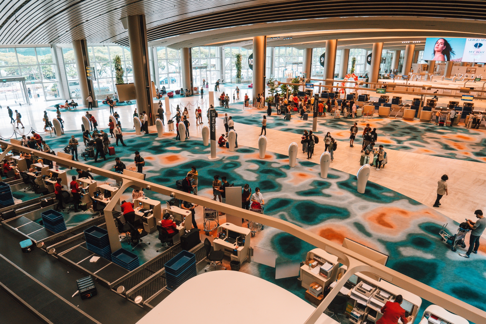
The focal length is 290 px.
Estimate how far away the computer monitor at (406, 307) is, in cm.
551.6
